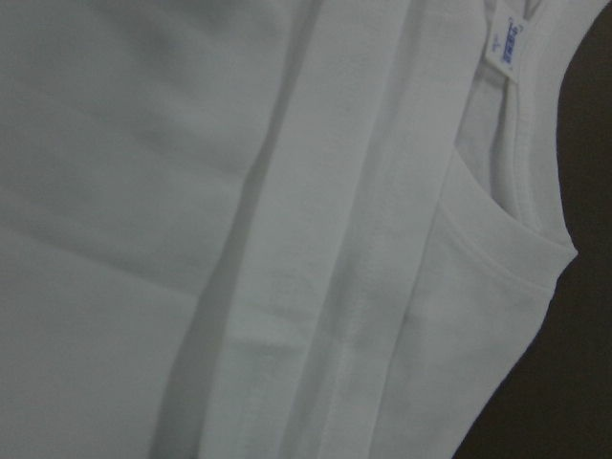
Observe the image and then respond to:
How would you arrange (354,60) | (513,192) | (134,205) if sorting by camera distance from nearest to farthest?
(134,205) < (354,60) < (513,192)

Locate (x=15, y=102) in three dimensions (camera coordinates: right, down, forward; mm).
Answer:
(-93, -40, 140)

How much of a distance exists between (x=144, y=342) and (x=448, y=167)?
0.14 meters

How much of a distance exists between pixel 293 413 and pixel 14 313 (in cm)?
9.8

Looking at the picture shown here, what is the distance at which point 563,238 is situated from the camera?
210mm

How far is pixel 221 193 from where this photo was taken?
160 millimetres

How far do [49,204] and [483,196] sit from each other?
17.0cm

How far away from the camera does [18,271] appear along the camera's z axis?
137mm

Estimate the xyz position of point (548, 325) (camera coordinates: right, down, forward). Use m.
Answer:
(0.113, 0.046, 0.207)

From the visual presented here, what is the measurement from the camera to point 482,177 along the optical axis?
19.7 centimetres

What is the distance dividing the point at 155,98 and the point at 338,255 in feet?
0.29

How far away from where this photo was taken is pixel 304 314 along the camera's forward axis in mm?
167

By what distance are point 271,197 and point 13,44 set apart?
9.7 cm

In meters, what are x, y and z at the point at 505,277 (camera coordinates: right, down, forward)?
(0.089, 0.022, 0.199)

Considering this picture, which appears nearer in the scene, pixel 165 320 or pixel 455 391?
pixel 165 320

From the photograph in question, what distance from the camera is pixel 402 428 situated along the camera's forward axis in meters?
0.18

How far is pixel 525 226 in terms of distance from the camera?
8.00 inches

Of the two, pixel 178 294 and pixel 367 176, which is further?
pixel 367 176

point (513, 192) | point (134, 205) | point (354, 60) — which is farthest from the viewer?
point (513, 192)

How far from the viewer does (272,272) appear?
0.537 feet

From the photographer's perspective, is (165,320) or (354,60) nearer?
(165,320)

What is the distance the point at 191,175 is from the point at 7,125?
0.191ft

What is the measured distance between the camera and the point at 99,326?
0.14 metres
